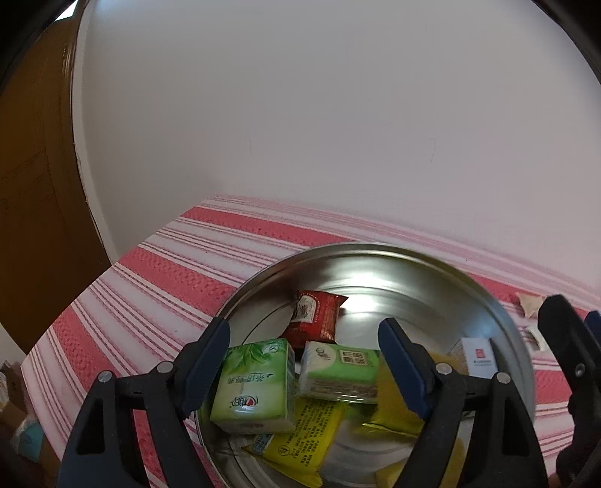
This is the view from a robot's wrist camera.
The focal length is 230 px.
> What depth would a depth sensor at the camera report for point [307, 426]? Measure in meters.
approx. 0.122 m
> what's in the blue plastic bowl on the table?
The bowl is actually shiny metal, and it holds several small packages, including green-and-white, yellow and red ones.
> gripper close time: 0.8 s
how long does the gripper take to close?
0.8 s
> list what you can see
A round metal bowl of small packages, a striped tablecloth, a pale wall, a brown wooden door and black gripper fingers.
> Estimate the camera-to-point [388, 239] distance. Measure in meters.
approx. 0.368 m
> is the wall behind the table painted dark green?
No, the wall is a plain pale colour.
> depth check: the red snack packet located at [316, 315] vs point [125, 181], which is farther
point [125, 181]
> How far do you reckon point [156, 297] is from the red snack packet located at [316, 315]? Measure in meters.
approx. 0.210 m
